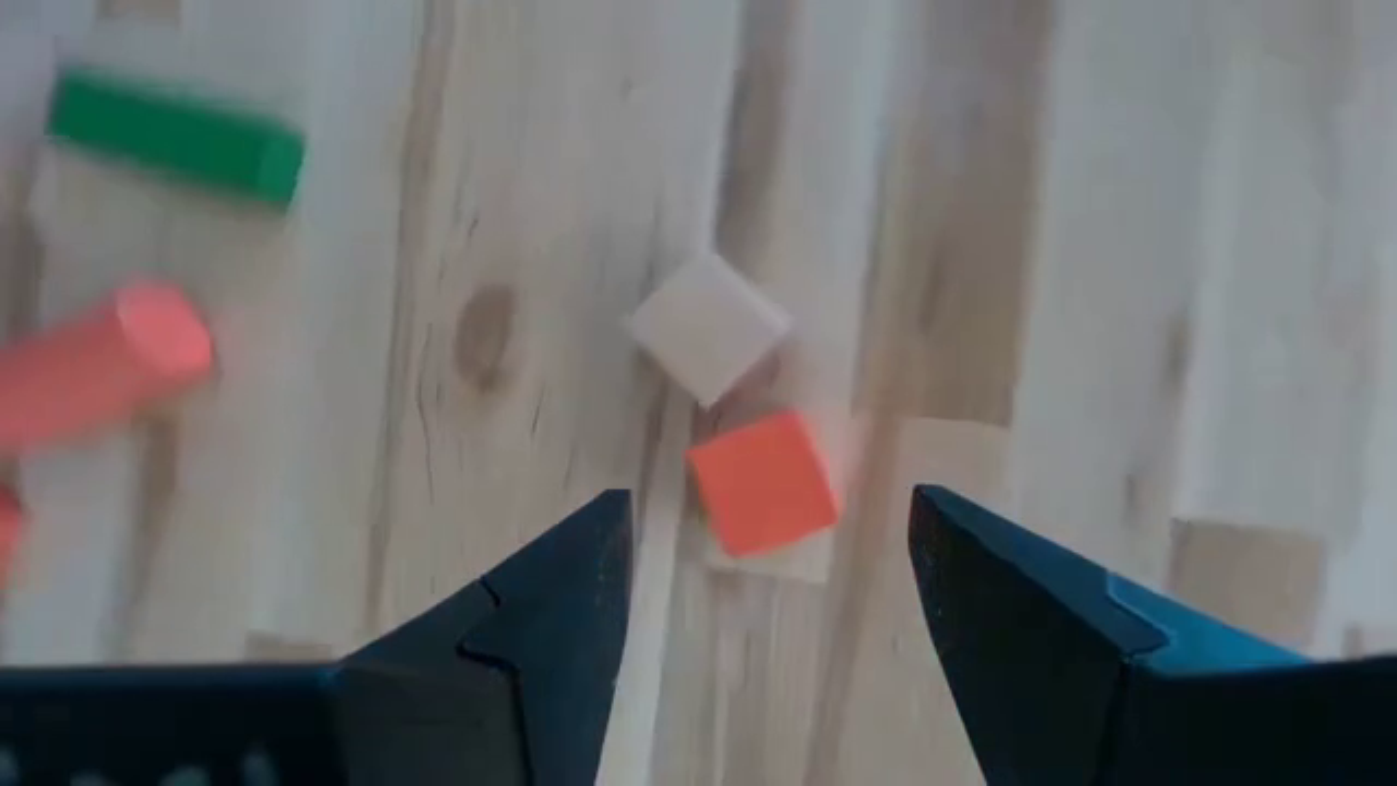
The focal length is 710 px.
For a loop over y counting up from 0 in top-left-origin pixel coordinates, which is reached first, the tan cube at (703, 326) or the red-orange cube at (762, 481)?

the tan cube

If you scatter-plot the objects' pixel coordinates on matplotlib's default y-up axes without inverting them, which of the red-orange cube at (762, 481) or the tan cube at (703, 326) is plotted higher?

the red-orange cube

